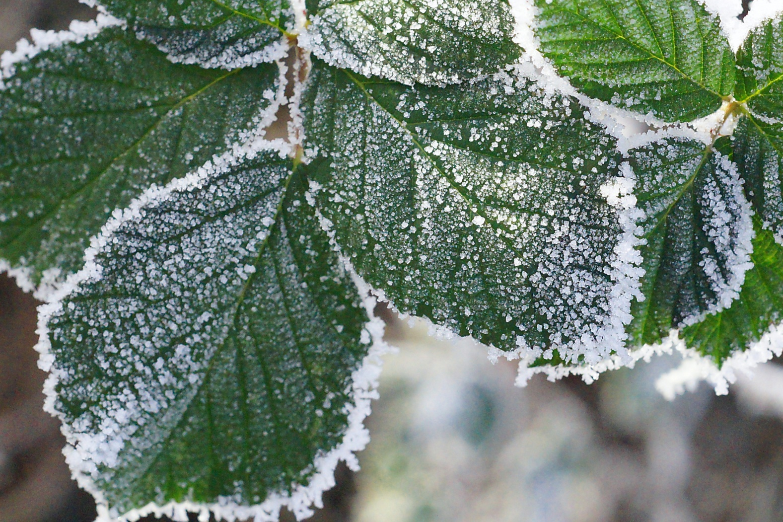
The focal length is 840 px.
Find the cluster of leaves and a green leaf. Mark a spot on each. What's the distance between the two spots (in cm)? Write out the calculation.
Cluster of leaves: pixel (716, 173), depth ≈ 12.0 cm
Green leaf: pixel (210, 345), depth ≈ 12.2 cm
Offset in the image plane ≈ 7.7 cm
Depth offset = 12.2 − 12.0 = 0.2 cm
Distance = √(offset in the image plane² + depth offset²) = √(7.7² + 0.2²) = 7.7 cm
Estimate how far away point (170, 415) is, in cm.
12.1
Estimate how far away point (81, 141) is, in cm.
12.0
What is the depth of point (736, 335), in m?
0.124
